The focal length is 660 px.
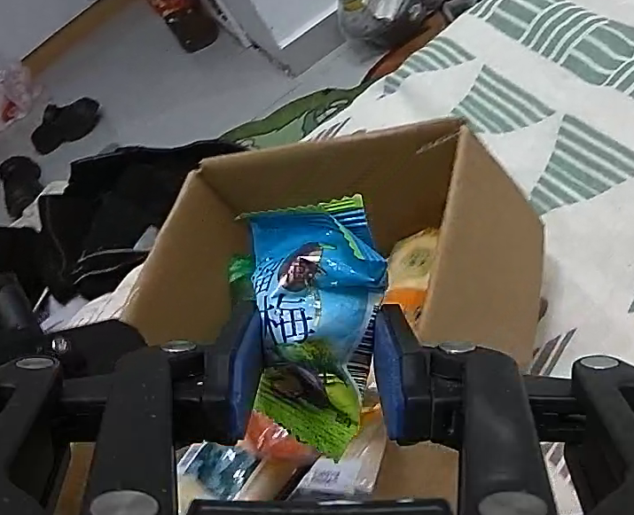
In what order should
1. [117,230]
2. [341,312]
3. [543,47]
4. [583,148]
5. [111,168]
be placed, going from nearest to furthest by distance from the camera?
[341,312] < [583,148] < [543,47] < [117,230] < [111,168]

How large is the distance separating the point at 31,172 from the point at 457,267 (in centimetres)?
164.9

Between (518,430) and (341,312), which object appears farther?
(341,312)

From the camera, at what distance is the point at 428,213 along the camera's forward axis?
290 millimetres

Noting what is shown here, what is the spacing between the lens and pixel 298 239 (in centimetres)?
14.5

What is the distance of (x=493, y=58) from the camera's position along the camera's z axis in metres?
0.416

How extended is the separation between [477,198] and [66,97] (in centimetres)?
198.6

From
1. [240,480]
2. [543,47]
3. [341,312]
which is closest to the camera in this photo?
[341,312]

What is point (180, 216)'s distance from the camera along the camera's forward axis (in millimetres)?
318

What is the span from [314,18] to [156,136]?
47.1cm

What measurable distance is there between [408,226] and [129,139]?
140.6 centimetres

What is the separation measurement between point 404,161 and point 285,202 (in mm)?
74

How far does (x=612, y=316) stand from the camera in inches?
10.69

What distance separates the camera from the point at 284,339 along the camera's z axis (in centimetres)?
13.2

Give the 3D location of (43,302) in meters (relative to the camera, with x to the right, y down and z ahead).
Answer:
(-0.460, 0.087, 1.058)

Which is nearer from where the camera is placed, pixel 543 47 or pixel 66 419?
pixel 66 419

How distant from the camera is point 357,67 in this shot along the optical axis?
1318 mm

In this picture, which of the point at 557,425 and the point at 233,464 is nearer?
the point at 557,425

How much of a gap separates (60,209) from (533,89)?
2.970ft

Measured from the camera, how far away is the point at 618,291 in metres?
0.278

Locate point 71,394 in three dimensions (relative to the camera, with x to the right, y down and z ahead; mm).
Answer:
(-36, 21, 93)

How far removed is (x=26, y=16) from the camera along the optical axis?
7.098 ft

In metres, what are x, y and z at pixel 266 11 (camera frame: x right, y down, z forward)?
(-0.107, -0.514, 1.321)
